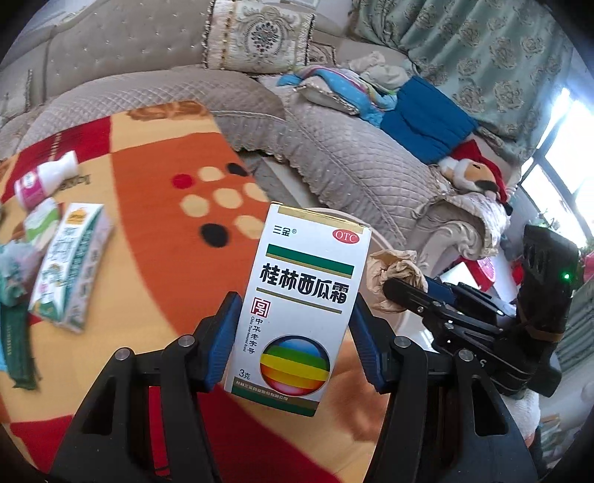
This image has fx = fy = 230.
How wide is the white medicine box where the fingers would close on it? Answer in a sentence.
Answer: The white medicine box is roughly 5.0 centimeters across.
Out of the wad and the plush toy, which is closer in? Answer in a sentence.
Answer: Of the wad and the plush toy, the lower depth value goes to the wad.
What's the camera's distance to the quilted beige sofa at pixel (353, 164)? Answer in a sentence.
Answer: The quilted beige sofa sits 77.9 centimeters from the camera.
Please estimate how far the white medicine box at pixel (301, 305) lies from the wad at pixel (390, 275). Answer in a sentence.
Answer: The straight-line distance between the white medicine box and the wad is 10.8 centimeters.
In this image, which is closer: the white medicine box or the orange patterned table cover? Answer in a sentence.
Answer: Between the white medicine box and the orange patterned table cover, the one more in the foreground is the white medicine box.
